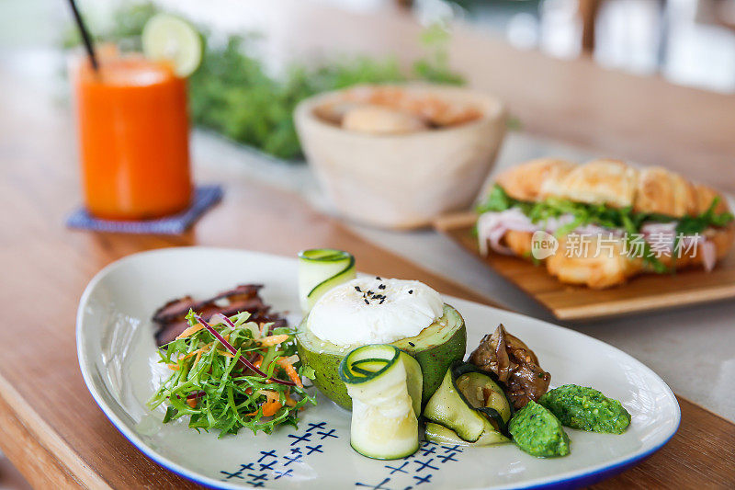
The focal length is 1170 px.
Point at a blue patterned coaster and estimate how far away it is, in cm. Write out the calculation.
Pixel: (151, 225)
Opposite edges: (66, 225), (219, 201)
Apparent size = sqrt((219 - 66)**2 + (225 - 201)**2) = 155 px
True size ~ 11.0 cm
Distance = focal length * true size / apparent size = 1170 * 11.0 / 155 = 83.0 cm
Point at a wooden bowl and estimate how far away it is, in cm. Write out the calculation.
Pixel: (402, 160)
Opposite edges: (312, 167), (496, 153)
Apparent size = sqrt((496 - 312)**2 + (167 - 153)**2) = 185 px
True size ~ 12.9 cm
Distance = focal length * true size / apparent size = 1170 * 12.9 / 185 = 81.6 cm
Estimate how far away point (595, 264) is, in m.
0.71
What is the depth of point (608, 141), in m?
1.02
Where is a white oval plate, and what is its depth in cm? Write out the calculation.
Pixel: (324, 422)
Opposite edges: (81, 353), (664, 440)
Apparent size = sqrt((664 - 81)**2 + (440 - 353)**2) = 589 px
True size ~ 29.4 cm
Distance = focal length * true size / apparent size = 1170 * 29.4 / 589 = 58.4 cm
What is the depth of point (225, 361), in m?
0.59
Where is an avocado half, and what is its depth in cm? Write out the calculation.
Pixel: (419, 347)
Opposite edges: (305, 364), (465, 344)
Apparent size = sqrt((465 - 305)**2 + (364 - 344)**2) = 161 px
True size ~ 7.9 cm
Distance = focal length * true size / apparent size = 1170 * 7.9 / 161 = 57.4 cm
